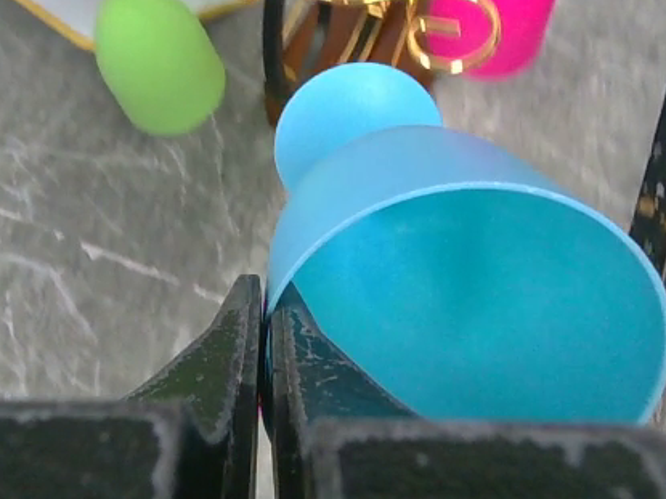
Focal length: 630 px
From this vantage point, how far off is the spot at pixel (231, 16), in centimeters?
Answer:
Approx. 60.4 cm
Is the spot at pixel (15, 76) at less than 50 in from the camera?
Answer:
Yes
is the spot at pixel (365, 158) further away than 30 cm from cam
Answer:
No
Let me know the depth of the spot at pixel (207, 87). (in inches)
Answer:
Approx. 17.3 in
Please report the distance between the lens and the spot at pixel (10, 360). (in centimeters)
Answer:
Approx. 51.5 cm
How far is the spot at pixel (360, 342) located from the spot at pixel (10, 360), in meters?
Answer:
Approx. 0.435 m
